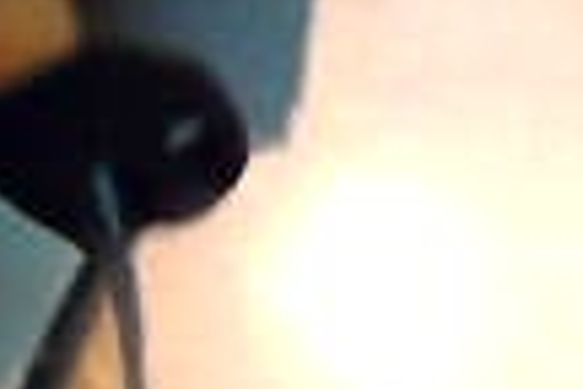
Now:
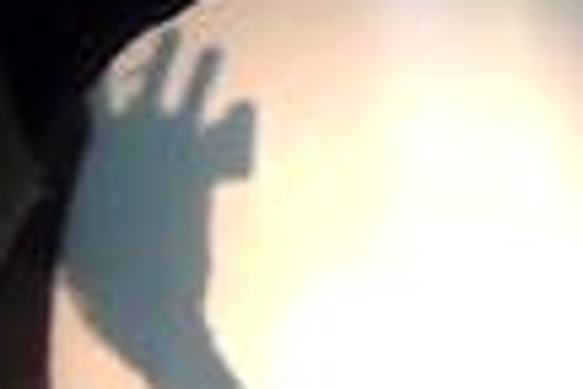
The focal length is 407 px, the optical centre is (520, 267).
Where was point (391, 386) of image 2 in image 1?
out of view
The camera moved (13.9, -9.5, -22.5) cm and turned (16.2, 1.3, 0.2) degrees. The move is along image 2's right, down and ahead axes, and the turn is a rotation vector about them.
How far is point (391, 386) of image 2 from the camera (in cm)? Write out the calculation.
In image 1: out of view, so can't triangulate
Depth by eye ≈ 30.6 cm
